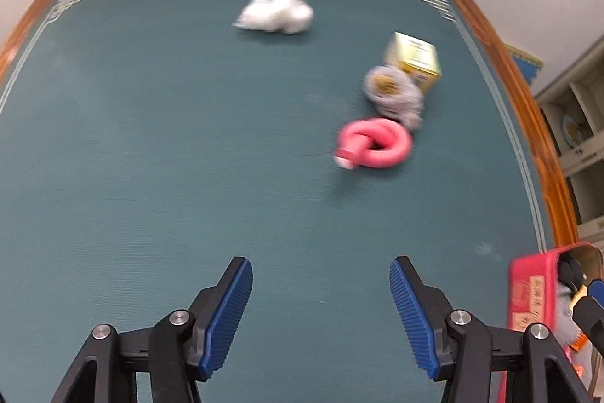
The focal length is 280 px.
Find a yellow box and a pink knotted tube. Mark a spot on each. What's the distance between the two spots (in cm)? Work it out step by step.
Yellow box: at (415, 60), depth ≈ 26.0 cm
Pink knotted tube: at (374, 143), depth ≈ 25.1 cm
Gap across the image ≈ 10.4 cm
Depth gap = 26.0 − 25.1 = 0.9 cm
Distance = √(gap across the image² + depth gap²) = √(10.4² + 0.9²) = 10.4 cm
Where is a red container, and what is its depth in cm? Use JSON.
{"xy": [530, 292], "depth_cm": 21.6}
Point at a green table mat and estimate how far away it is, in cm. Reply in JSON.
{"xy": [133, 164], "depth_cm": 21.0}
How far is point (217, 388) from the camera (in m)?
0.17
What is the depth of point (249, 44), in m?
0.28
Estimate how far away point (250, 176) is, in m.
0.23
